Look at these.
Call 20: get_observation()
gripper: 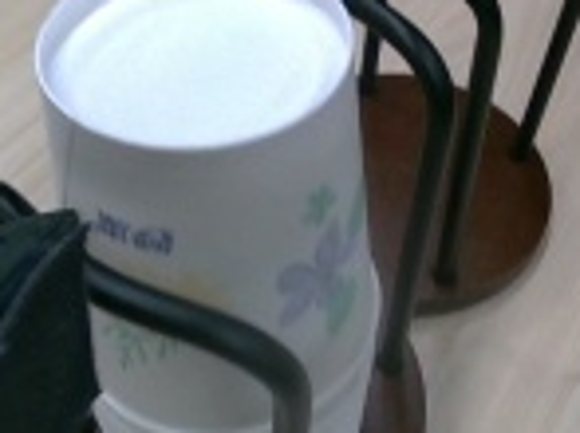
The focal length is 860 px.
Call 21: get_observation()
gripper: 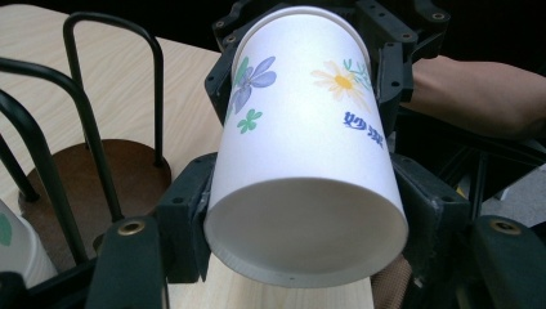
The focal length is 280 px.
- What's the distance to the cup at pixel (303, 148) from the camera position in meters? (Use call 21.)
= 0.065
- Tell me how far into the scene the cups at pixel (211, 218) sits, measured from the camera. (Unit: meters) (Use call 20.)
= 0.138
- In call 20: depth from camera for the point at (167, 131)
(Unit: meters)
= 0.136
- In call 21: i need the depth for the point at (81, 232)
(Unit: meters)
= 0.192
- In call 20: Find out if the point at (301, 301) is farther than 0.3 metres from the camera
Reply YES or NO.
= NO
